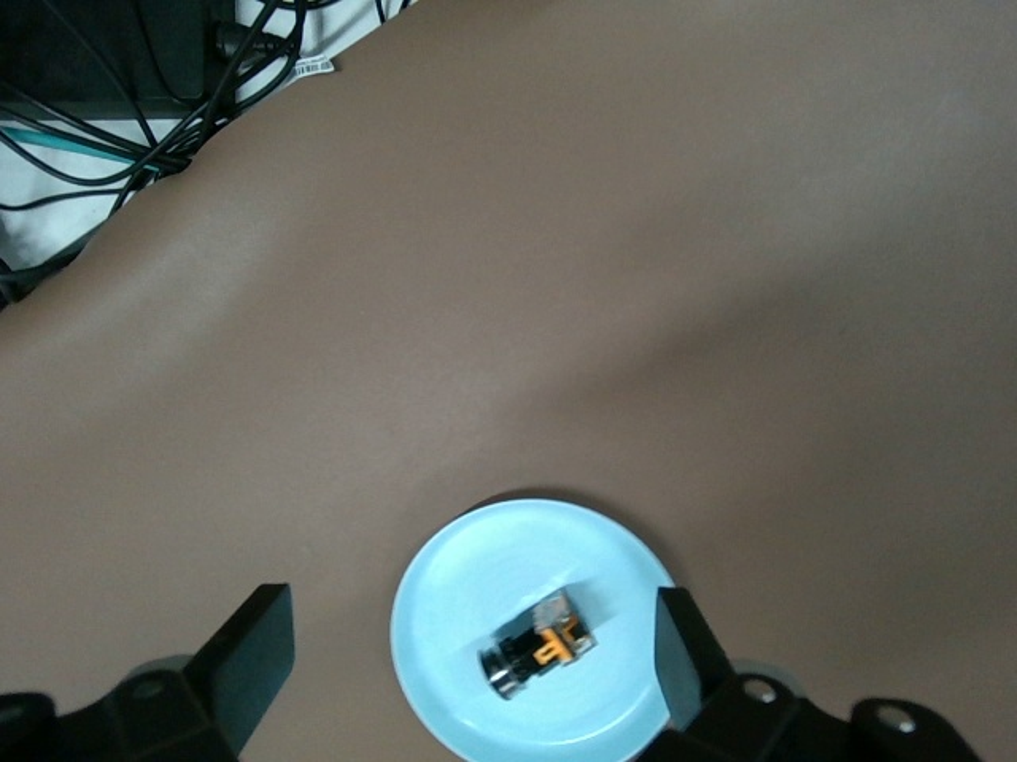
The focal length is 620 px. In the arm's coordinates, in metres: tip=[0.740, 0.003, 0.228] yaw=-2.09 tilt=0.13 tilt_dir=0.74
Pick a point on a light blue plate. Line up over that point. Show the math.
Light blue plate: at (595, 710)
Where the gripper would land: (544, 468)
Offset right in the picture: about 0.030 m
Offset up in the picture: about -0.157 m
Picture right, in the arm's axes = (cos(yaw), sin(yaw)) = (cos(-2.09), sin(-2.09)) = (-0.496, -0.868)
Picture up, in the arm's axes = (-sin(yaw), cos(yaw)) = (0.868, -0.496)
Move = offset right * picture right + offset up * picture up = 0.030 * (-0.496, -0.868) + (-0.157) * (0.868, -0.496) = (-0.151, 0.052) m
Target = tip + move = (0.740, 0.003) + (-0.151, 0.052) = (0.589, 0.055) m
Length of the move = sqrt((-0.151)^2 + 0.052^2) = 0.160 m
Lined up to begin with (within 0.02 m)? 0.160 >= 0.02, so no
